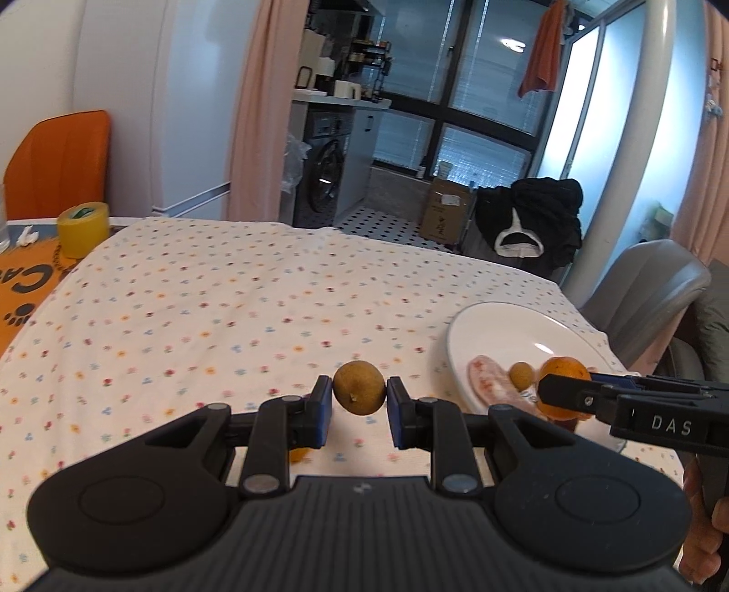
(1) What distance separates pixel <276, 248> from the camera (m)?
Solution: Estimated at 0.424 m.
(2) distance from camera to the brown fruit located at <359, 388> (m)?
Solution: It's roughly 0.148 m from the lens.
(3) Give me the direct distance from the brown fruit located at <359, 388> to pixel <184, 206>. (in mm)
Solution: approx 973 mm
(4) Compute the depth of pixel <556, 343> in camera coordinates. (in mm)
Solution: That's 335 mm.
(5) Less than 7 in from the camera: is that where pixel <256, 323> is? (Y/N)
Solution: N.
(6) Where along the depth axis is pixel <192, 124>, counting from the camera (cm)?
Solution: Maybe 77.8 cm.
